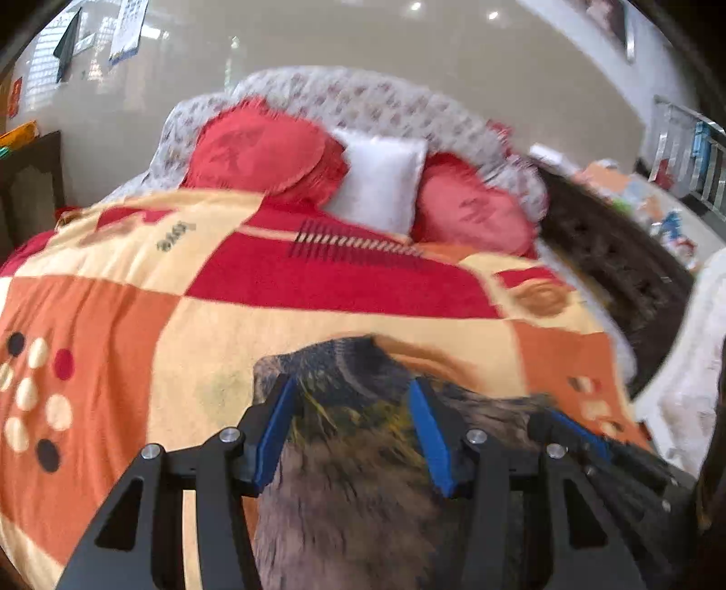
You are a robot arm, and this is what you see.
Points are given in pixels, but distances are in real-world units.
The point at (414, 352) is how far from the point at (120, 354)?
22 centimetres.

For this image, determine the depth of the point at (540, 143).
92 centimetres.

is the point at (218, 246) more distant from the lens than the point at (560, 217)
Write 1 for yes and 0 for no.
0

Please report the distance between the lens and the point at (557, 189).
83 centimetres.

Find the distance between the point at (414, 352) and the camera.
20 centimetres.

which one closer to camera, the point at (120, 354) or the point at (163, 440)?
The point at (163, 440).

